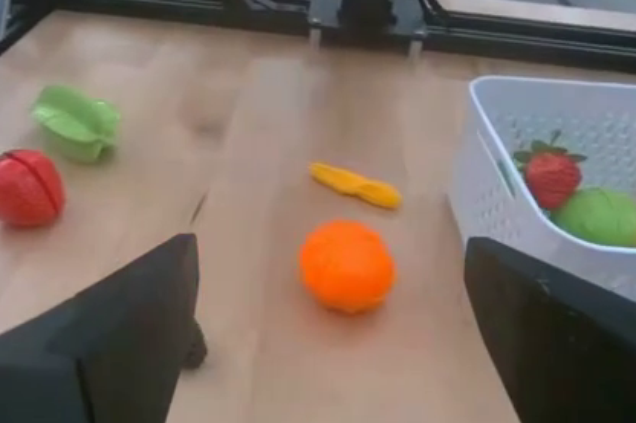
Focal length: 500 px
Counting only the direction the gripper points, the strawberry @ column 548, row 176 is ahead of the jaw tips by 21 cm.
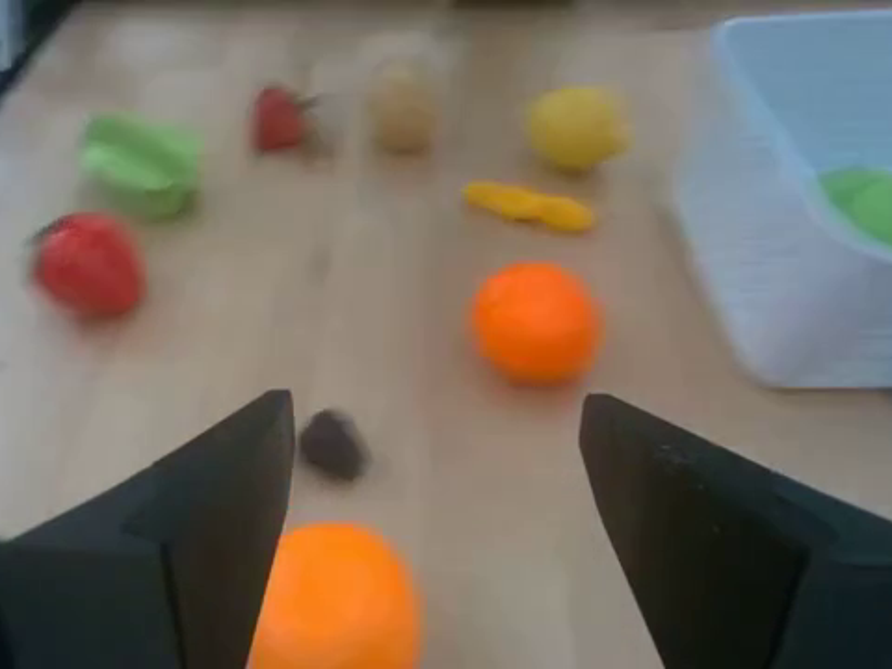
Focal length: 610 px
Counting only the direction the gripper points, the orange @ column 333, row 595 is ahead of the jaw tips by 3 cm.
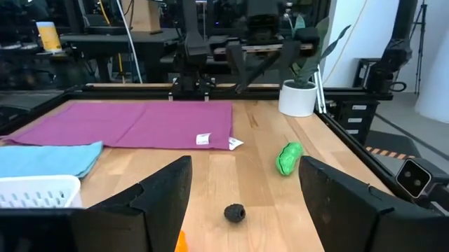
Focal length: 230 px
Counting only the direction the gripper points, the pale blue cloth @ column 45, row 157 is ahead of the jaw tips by 26 cm.
